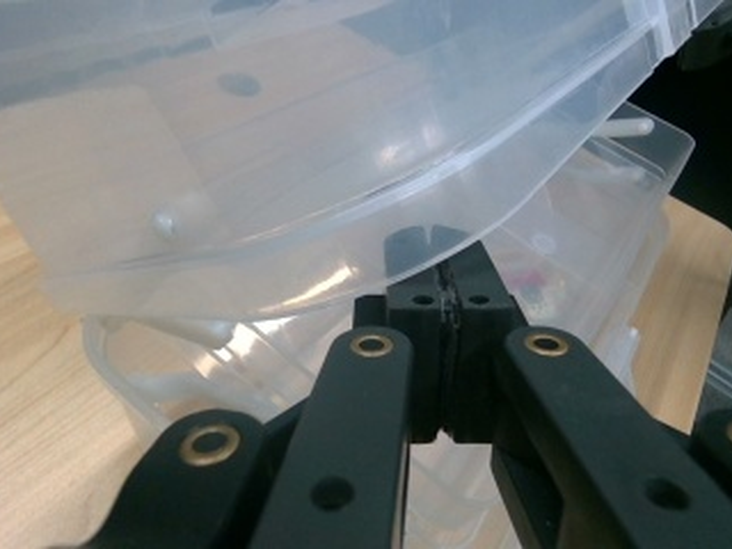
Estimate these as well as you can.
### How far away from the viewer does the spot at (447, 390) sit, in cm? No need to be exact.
9

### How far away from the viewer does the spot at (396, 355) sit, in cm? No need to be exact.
7

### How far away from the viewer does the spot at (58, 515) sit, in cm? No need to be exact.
24

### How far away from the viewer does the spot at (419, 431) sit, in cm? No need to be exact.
9

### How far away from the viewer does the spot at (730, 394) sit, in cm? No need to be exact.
118

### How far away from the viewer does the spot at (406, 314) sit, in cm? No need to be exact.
9

